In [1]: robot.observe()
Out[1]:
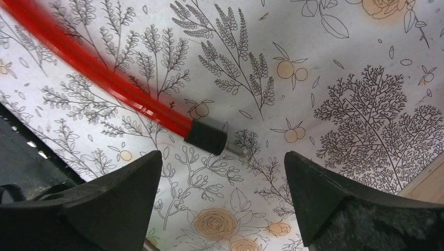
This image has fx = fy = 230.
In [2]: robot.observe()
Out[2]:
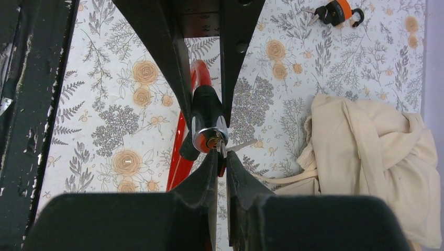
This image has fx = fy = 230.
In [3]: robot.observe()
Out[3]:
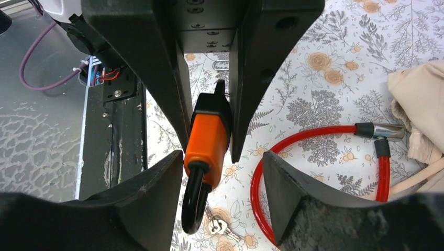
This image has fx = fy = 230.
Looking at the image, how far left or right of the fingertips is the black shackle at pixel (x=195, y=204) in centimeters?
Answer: 1.3 cm left
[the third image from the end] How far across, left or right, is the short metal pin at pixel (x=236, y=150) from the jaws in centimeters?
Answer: 0.9 cm right
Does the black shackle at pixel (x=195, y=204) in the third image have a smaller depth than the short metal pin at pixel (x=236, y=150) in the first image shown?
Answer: yes
